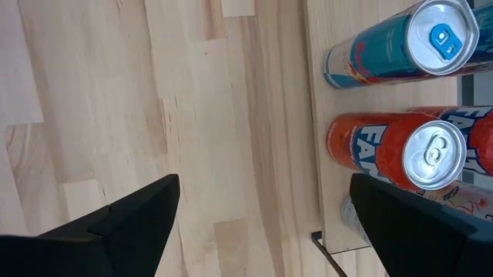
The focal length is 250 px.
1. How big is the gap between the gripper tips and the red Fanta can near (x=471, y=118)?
The fingertips are 228 millimetres from the red Fanta can near (x=471, y=118).
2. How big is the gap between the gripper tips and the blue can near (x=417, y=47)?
The fingertips are 145 millimetres from the blue can near (x=417, y=47).
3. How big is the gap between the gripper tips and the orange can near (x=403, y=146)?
The fingertips are 136 millimetres from the orange can near (x=403, y=146).
